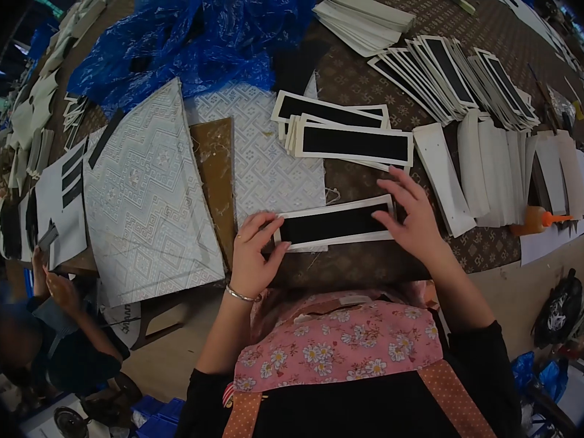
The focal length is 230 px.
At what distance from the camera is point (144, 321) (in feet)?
2.475

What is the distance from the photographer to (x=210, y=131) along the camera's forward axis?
0.393 meters

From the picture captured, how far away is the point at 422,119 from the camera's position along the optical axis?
1.183ft

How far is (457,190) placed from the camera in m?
0.339

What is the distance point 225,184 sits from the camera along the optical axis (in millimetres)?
390

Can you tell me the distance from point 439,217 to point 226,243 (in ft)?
1.298

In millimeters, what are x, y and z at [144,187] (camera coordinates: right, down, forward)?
(-313, -68, 399)

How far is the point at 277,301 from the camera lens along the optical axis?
43.7cm

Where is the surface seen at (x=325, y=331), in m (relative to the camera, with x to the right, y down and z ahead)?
(0.039, 0.130, 0.236)

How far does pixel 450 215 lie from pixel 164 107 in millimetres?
622

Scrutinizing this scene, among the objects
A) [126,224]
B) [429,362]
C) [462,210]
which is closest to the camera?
[429,362]

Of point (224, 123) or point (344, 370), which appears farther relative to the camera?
point (224, 123)

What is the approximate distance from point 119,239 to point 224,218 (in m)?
0.291

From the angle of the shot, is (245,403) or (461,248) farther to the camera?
(461,248)

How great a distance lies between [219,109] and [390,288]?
501 mm

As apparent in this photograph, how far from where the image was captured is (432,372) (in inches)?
5.90

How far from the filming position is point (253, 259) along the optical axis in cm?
33.1

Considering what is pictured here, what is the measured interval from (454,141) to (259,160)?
1.310 ft

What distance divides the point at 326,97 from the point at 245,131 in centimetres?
16.5

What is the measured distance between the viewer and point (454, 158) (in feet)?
1.149

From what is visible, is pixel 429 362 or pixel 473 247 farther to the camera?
pixel 473 247

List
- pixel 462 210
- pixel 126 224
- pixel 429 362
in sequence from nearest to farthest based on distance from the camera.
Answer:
pixel 429 362
pixel 462 210
pixel 126 224

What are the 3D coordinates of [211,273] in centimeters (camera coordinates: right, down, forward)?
(-14.5, 9.7, 37.8)
